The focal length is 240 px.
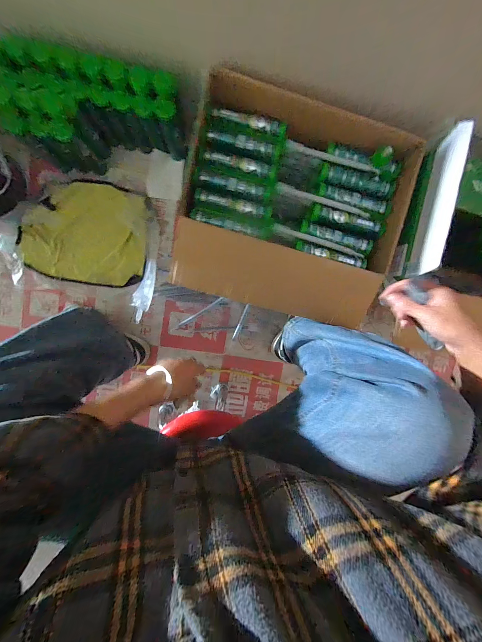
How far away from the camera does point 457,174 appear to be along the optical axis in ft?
1.297

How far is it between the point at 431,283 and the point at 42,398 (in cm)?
63.4

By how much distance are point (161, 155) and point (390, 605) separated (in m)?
0.867

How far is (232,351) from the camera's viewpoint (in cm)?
75.6

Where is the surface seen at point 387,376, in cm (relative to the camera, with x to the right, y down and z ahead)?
(18.3, 7.0, 30.0)

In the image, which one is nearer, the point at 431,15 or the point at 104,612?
the point at 104,612

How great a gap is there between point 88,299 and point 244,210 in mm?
530

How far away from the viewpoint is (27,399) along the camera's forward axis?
1.250 ft

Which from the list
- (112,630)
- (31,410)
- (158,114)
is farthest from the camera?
(158,114)

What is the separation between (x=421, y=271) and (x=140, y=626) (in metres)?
0.578

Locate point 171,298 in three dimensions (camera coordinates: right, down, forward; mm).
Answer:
(-212, -67, 731)

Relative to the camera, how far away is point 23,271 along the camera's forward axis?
69.1 centimetres

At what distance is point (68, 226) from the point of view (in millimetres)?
683

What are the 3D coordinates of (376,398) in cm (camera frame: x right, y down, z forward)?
(16.3, 9.4, 29.0)

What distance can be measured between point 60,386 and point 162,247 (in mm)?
429

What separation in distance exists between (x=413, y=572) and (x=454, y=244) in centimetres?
80.1

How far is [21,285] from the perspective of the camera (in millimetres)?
698

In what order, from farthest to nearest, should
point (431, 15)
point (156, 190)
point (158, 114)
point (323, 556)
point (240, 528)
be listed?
point (431, 15), point (156, 190), point (158, 114), point (240, 528), point (323, 556)

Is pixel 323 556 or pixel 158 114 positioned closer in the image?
pixel 323 556

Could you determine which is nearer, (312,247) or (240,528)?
(240,528)

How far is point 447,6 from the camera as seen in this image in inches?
30.56

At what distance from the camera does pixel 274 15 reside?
0.883 metres

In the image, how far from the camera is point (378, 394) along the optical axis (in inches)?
11.43
